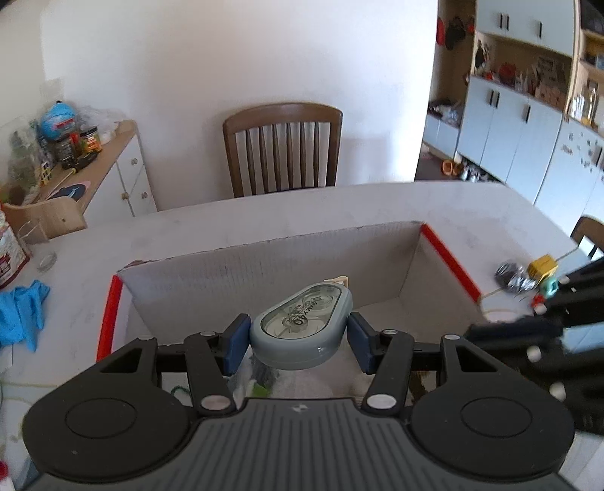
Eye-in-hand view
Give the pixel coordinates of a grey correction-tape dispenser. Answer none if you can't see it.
<302, 326>
